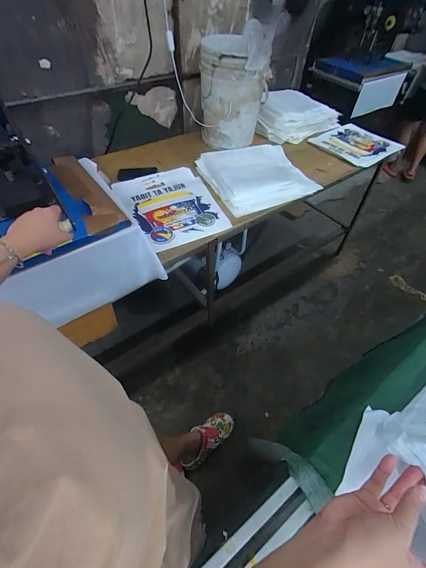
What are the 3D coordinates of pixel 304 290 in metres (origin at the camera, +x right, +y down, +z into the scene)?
(0.594, 0.042, 1.756)

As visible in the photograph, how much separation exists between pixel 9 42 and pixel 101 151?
0.455m

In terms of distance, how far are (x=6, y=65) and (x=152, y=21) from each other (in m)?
0.534

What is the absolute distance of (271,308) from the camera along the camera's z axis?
1649 mm

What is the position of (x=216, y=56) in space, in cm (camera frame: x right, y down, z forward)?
(1.6, -88.8, 105.7)

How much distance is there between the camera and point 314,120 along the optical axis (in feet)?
4.836

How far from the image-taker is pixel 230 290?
63.33 inches

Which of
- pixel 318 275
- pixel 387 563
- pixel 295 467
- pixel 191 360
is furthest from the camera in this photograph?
pixel 318 275

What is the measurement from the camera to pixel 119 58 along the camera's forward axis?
1.070 meters

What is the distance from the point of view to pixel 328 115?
1.506 m

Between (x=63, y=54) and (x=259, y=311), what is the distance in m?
1.436

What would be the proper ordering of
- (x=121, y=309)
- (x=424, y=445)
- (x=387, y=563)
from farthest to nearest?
1. (x=121, y=309)
2. (x=424, y=445)
3. (x=387, y=563)

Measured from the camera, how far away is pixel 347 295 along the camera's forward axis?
1.741 meters

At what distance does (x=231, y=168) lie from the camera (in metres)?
1.185

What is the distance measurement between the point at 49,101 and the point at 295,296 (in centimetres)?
153.9

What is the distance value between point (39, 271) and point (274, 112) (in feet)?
4.471

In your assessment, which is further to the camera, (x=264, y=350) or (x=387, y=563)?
(x=264, y=350)

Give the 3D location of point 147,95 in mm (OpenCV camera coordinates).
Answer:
(-301, -861, 1243)

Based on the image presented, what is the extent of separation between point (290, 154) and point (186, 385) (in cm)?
125.9

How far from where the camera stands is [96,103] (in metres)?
1.122

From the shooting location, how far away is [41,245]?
49.6cm

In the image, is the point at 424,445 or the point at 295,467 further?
the point at 295,467

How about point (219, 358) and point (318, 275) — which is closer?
point (219, 358)
